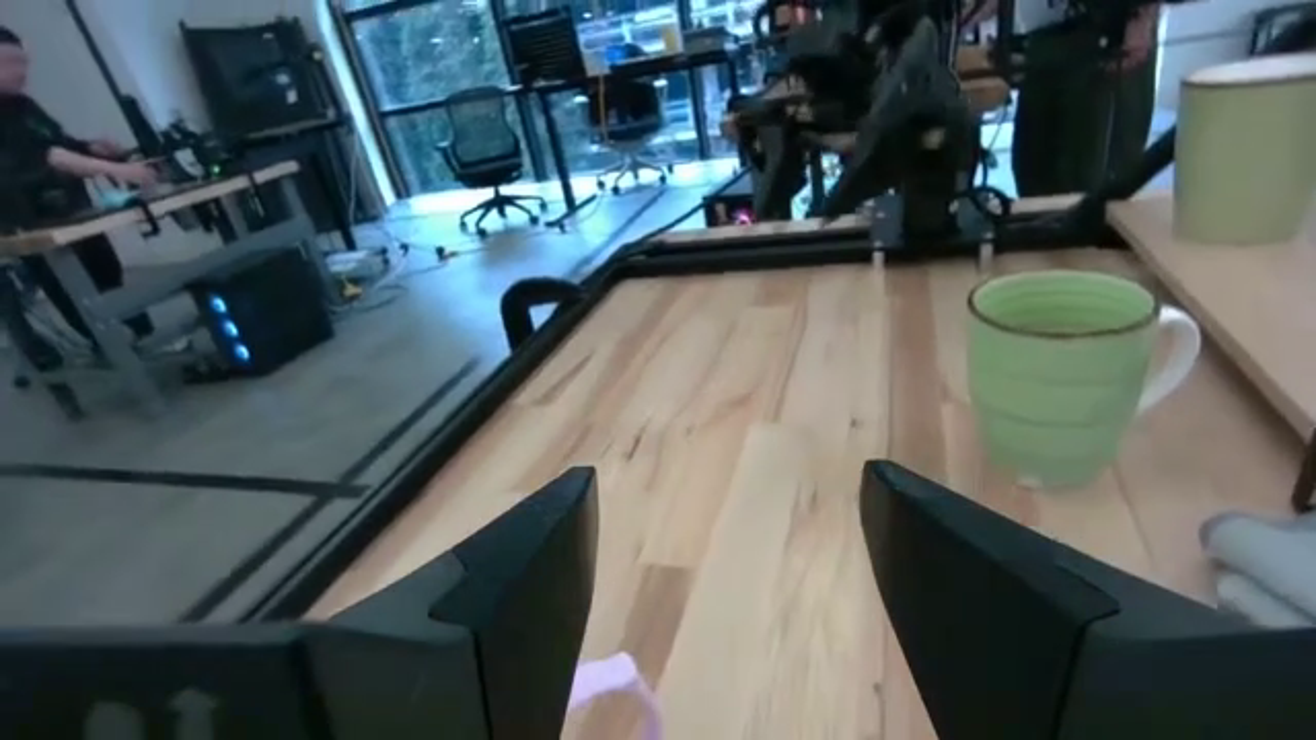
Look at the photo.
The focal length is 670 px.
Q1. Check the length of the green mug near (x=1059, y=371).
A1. 4.8 inches

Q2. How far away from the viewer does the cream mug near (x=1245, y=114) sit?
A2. 18.2 inches

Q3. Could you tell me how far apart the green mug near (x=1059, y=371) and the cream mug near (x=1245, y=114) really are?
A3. 12.4 inches

